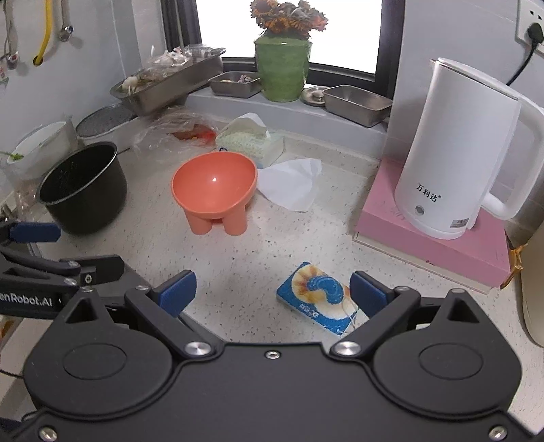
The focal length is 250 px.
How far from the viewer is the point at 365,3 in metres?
0.433

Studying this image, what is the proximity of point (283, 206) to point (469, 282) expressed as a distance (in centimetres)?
35.2

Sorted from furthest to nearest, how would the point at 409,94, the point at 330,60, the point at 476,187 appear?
the point at 330,60 > the point at 409,94 > the point at 476,187

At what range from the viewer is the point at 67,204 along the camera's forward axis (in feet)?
1.110

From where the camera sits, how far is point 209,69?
630 mm

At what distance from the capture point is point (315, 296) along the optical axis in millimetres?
320

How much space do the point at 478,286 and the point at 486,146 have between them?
0.759ft

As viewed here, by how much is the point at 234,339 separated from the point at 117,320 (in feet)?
0.803

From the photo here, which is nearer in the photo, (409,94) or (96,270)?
(96,270)

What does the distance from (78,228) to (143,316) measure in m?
0.458

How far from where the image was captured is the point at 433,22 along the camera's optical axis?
255 millimetres

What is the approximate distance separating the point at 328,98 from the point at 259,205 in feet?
0.845

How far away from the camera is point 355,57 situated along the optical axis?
556 millimetres

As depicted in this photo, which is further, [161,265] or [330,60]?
[330,60]

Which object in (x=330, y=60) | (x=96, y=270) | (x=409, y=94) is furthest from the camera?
(x=330, y=60)

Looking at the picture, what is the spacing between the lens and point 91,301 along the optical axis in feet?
0.221

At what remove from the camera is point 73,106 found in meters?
0.603

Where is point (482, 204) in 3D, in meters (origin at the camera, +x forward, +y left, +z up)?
(0.257, -0.283, 0.013)

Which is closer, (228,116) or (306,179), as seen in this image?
(306,179)

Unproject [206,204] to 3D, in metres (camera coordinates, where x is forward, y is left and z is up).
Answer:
(0.417, 0.109, 0.016)

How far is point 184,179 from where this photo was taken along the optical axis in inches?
16.03

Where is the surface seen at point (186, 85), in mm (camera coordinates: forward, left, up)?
(613, 235, 352)

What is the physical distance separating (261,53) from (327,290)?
18.72 inches
